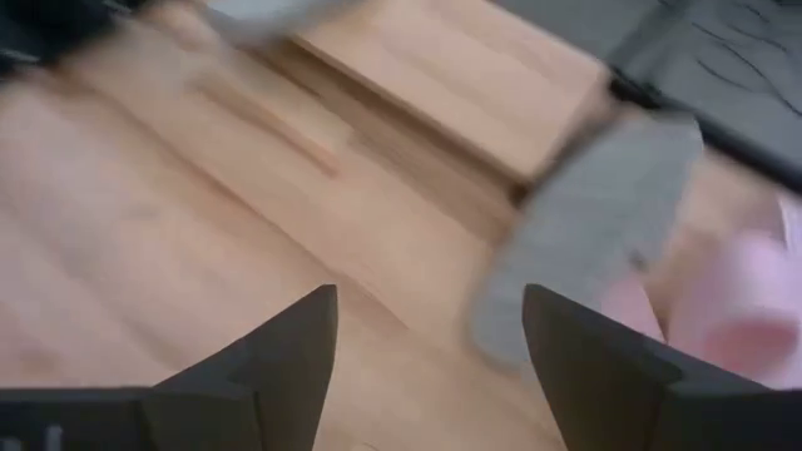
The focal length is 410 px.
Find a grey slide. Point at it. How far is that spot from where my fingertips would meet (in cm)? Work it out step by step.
Where the fingertips would meet: at (438, 296), depth ≈ 10.9 cm
Grey slide: at (597, 221), depth ≈ 31.7 cm
Ahead = object depth − fingertip depth = 31.7 − 10.9 = 20.8 cm
Right of the fingertips ≈ 14.6 cm
Down from the fingertips ≈ -2.4 cm
Distance = √(ahead² + right² + down²) = √(20.8² + 14.6² + (-2.4)²) = 25.5 cm
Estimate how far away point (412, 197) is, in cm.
40.2
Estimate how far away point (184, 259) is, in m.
0.35
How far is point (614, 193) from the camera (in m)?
0.33
